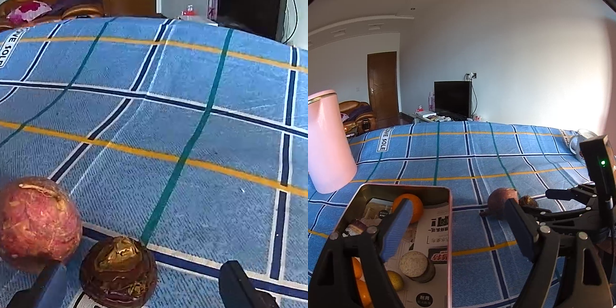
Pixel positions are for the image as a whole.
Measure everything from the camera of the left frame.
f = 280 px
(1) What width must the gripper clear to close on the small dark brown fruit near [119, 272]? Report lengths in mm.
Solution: 37mm
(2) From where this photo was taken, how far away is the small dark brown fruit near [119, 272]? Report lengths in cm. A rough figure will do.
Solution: 12cm
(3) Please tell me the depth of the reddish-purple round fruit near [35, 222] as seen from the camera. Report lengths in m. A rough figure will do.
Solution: 0.12m
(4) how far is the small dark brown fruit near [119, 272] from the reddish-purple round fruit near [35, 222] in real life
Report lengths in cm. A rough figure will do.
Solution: 4cm
